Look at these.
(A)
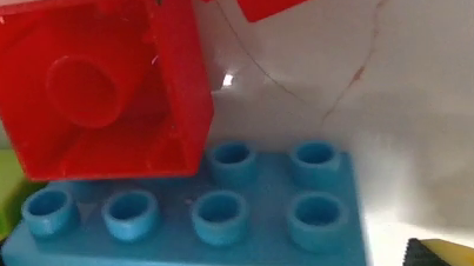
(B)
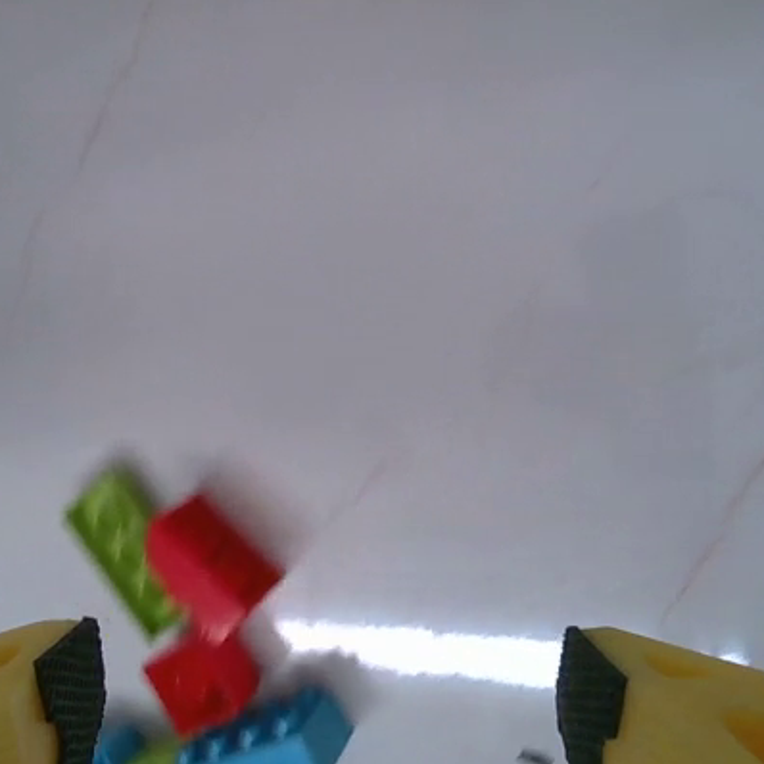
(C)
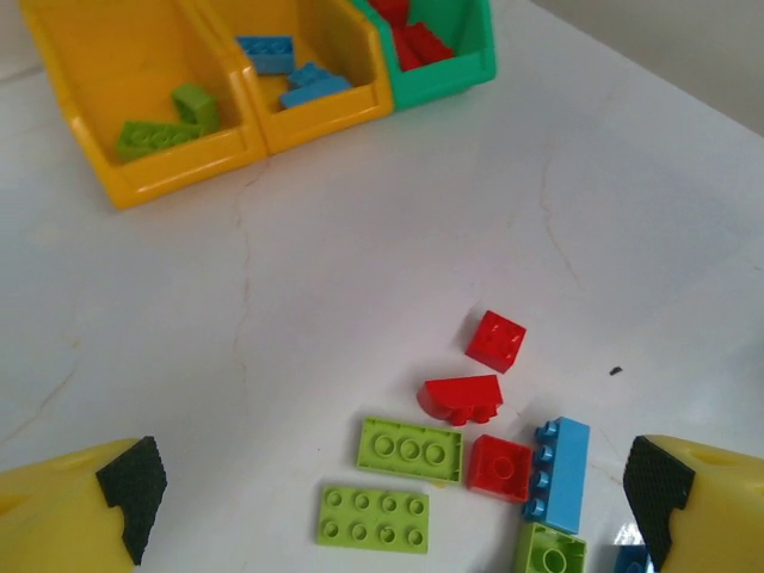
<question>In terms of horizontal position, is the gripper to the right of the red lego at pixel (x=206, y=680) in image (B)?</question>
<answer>Yes</answer>
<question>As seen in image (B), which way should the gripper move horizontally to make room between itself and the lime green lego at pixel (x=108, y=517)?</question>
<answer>Right</answer>
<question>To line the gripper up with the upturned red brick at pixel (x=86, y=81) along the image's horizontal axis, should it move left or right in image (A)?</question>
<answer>Left</answer>
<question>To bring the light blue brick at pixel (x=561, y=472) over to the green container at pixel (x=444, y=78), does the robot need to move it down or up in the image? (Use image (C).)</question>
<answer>Up</answer>
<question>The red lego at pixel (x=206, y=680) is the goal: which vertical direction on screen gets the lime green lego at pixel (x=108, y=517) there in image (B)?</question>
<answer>Down</answer>
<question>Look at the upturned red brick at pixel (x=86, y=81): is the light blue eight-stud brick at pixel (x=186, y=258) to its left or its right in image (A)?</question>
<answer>Right</answer>
